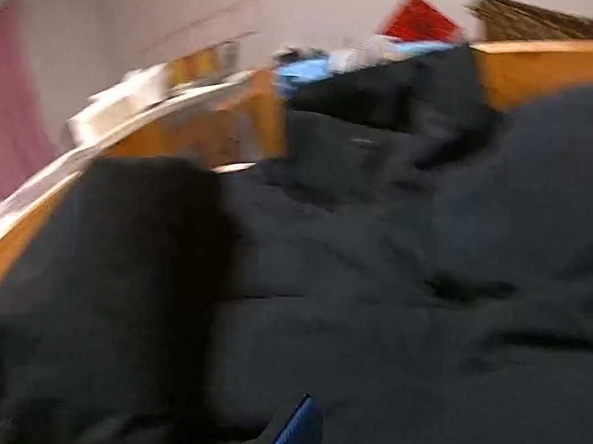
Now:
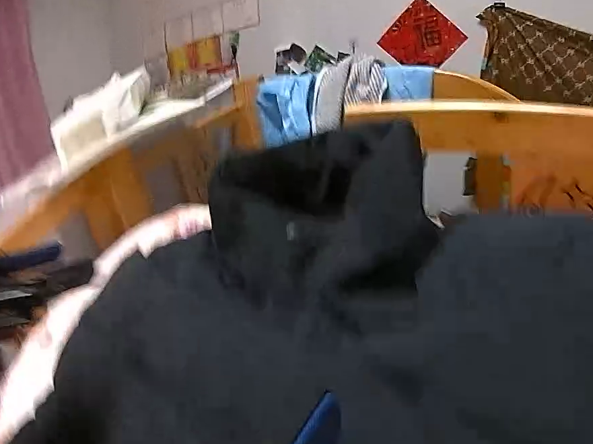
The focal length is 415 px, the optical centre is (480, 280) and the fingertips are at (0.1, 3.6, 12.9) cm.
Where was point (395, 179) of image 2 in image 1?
[459, 82]
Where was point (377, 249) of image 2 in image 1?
[443, 139]
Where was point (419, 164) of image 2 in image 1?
[476, 73]
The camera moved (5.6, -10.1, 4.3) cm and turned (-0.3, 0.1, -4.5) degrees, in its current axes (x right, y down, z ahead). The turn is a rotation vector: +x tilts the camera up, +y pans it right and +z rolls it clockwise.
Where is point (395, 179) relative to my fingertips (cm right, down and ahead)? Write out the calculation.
Match in image 1: (459, 82)
Lens distortion: too large to triangulate
Estimated depth ≈ 27.3 cm
Right of the camera ≈ -5.8 cm
Down from the camera ≈ -7.0 cm
Offset = (right, down, depth) − fingertips = (-5.8, -7.0, 27.3) − (0.1, 3.6, 12.9) = (-5.9, -10.6, 14.4) cm
Between the fingers? no
